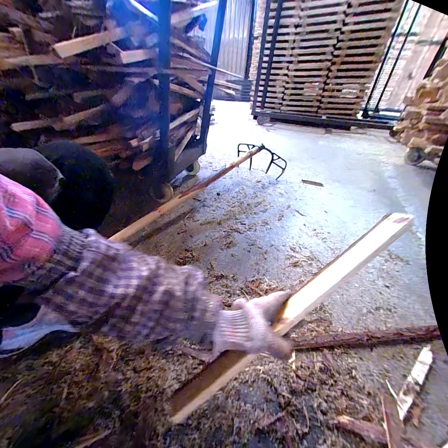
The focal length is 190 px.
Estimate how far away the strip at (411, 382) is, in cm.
35.8
